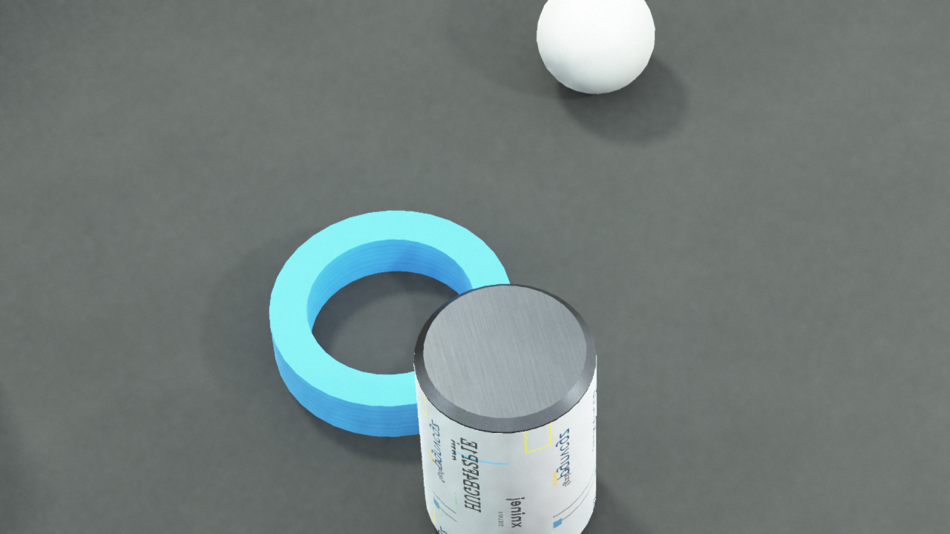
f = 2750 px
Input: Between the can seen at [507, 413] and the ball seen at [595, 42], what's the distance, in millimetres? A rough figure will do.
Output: around 265 millimetres
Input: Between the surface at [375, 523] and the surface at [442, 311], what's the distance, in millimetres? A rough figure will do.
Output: around 119 millimetres
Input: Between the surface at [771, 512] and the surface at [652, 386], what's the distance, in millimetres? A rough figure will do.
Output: around 83 millimetres
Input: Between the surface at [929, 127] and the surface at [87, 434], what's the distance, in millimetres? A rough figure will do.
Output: around 426 millimetres
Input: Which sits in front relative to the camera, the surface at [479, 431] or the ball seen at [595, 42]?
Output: the surface at [479, 431]
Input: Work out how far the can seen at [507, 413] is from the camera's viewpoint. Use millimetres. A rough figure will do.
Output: around 1094 millimetres
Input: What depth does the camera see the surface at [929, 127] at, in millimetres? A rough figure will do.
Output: around 1320 millimetres
